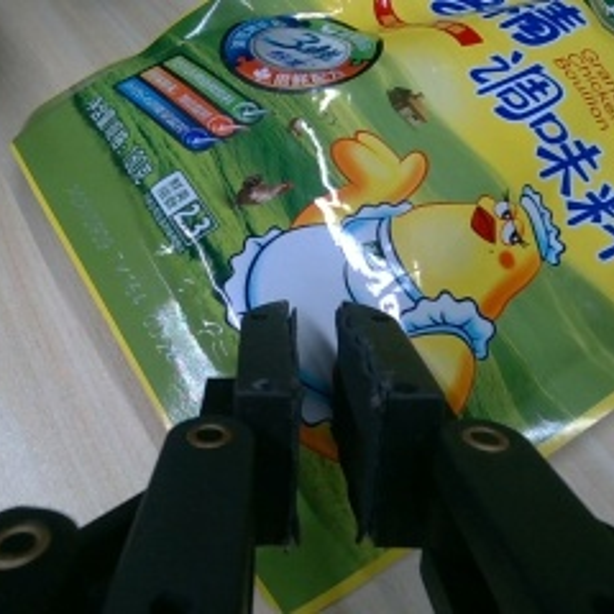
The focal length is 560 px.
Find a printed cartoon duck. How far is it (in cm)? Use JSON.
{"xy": [433, 262], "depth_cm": 11.6}
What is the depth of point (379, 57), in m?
0.138
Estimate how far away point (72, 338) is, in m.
0.138
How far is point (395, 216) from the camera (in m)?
0.119
